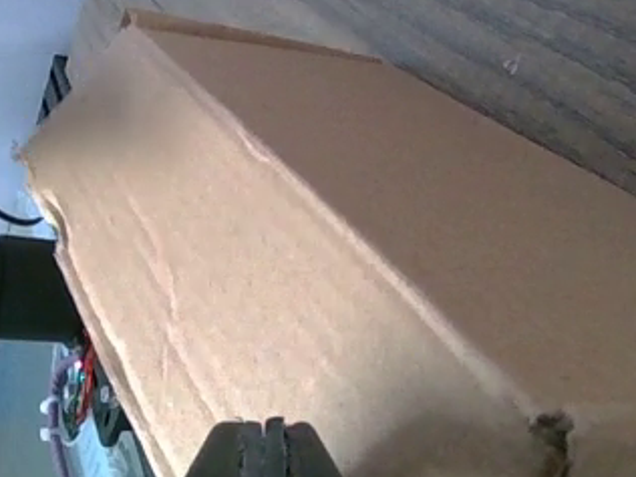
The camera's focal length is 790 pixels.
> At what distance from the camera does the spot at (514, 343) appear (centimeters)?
Approximately 9.4 cm
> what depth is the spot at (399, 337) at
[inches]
Approximately 3.9 in
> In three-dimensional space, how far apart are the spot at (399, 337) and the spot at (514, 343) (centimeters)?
Approximately 1.3 cm
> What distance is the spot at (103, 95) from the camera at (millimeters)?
Approximately 198 mm
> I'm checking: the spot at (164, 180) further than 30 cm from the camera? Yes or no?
No
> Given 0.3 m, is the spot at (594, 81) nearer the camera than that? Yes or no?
Yes
